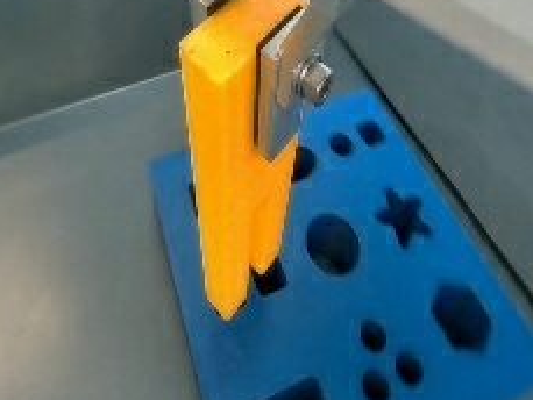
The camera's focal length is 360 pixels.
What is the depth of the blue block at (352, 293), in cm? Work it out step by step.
True size ≈ 22.9 cm
Opposite edges: (192, 349), (478, 251)
Size in the image = √((478 - 192)² + (349 - 251)²) = 302 px
Depth = focal length × true size / size in the image = 360 × 22.9 / 302 = 27.3 cm
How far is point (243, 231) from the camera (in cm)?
17.5
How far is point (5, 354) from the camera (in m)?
0.286
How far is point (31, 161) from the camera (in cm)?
37.7
